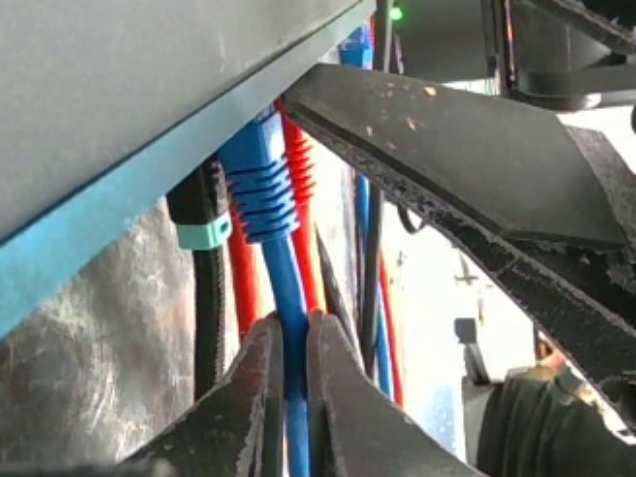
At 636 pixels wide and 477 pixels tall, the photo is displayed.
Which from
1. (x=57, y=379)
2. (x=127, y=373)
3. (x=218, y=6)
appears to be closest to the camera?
(x=218, y=6)

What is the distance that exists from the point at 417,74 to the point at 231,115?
1.191 ft

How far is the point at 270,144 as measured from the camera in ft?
0.429

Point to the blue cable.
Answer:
[295, 427]

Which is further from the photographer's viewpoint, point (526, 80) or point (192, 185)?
point (526, 80)

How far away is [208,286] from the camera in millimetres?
146

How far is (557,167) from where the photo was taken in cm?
14.2

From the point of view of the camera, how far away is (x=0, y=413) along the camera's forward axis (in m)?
0.108

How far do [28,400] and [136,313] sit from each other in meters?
0.038

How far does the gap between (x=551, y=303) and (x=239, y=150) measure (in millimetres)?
59

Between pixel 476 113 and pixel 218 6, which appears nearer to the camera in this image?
pixel 218 6

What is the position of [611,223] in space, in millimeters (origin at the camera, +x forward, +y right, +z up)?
(135, 52, 3)

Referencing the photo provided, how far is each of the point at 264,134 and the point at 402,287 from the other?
1.262ft

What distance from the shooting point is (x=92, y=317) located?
0.134 m

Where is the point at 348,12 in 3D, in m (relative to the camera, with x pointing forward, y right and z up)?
(0.176, 0.007, 0.052)

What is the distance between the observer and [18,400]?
0.367 feet

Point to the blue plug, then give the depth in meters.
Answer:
[256, 181], 0.132 meters

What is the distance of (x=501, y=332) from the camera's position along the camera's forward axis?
1.108 metres

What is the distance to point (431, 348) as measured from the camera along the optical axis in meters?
0.657
